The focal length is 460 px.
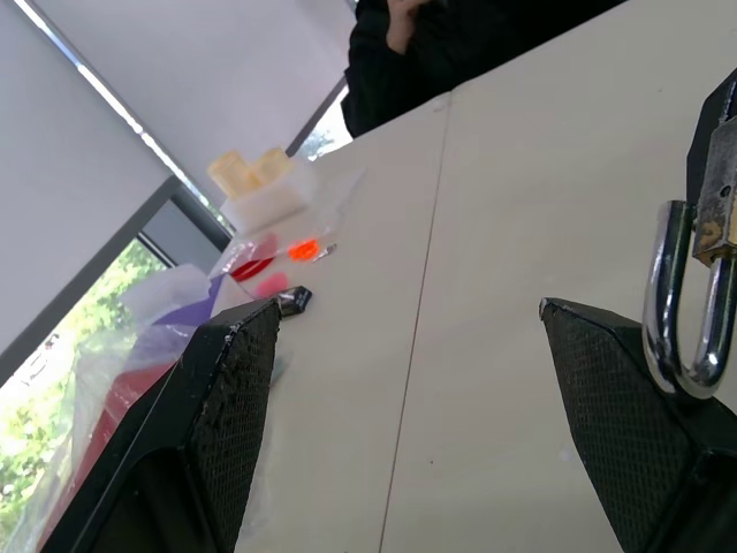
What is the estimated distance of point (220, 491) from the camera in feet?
0.210

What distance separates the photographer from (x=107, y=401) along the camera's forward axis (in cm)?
33.4

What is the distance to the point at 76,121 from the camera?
812 mm

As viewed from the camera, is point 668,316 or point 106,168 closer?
point 668,316

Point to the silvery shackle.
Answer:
(686,295)

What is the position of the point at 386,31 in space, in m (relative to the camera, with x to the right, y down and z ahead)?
(0.034, -0.486, 0.888)

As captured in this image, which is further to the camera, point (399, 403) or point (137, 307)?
point (137, 307)

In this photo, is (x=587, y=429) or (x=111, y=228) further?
(x=111, y=228)

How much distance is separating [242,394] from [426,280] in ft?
0.973

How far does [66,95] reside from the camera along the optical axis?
0.812 m

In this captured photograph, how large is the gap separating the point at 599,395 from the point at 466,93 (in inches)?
25.57

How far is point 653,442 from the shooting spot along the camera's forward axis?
6.2cm

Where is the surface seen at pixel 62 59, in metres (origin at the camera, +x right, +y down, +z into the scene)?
(-0.563, -0.403, 0.823)

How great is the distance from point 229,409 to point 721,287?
7.2 cm

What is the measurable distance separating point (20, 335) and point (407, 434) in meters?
0.628

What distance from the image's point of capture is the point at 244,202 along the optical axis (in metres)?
0.723

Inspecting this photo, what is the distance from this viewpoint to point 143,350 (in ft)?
1.202

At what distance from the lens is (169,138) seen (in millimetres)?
958
